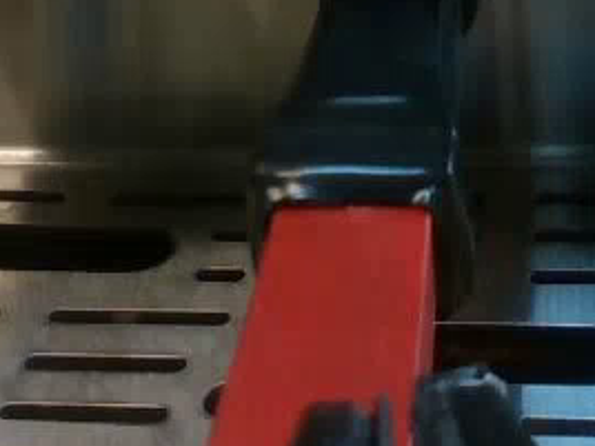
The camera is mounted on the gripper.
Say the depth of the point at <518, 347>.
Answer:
~292 millimetres.
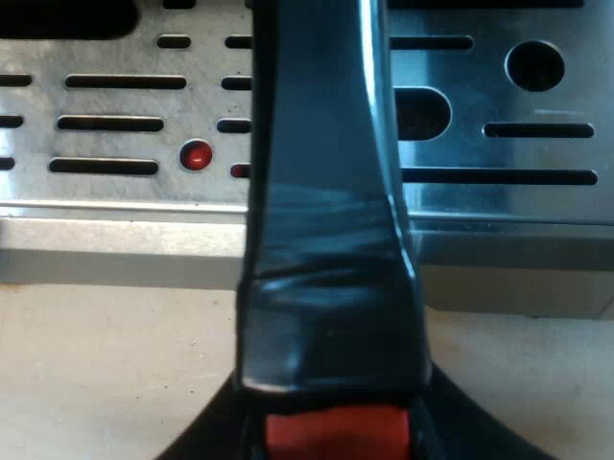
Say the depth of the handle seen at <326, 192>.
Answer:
~81 millimetres.
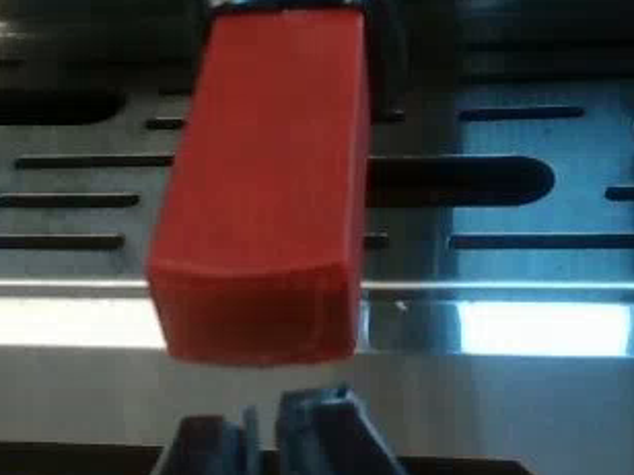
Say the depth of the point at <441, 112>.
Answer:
~308 millimetres.
